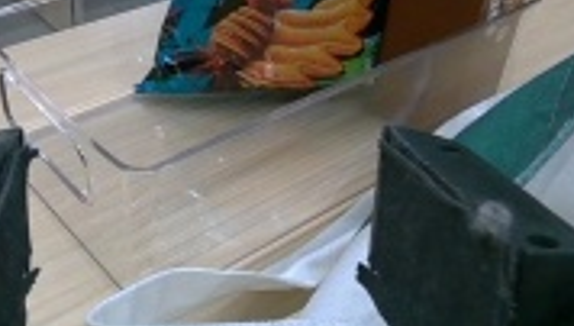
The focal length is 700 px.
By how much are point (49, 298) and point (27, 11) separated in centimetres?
15.0

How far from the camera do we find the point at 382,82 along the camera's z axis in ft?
1.08

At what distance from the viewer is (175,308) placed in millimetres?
260

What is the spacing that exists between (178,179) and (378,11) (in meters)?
0.17

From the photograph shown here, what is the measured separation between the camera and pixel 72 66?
1.289 ft

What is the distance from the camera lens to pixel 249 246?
32.4 centimetres

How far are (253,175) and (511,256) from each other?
22.6 centimetres

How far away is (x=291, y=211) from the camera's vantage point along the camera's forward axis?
0.34 meters

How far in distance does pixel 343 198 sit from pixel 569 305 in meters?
0.28

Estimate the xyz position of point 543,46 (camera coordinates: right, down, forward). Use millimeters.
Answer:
(170, -80, 516)

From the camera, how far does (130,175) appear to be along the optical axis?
0.24m

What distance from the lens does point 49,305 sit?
0.29 m

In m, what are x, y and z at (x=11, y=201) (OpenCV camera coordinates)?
(-0.035, 0.005, 0.085)

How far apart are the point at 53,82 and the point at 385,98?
7.38 inches

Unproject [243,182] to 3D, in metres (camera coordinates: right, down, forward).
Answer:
(-0.019, 0.008, 0.298)

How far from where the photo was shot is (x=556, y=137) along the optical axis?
0.18 m

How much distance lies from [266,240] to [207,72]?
0.364 ft

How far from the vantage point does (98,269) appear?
1.005 feet
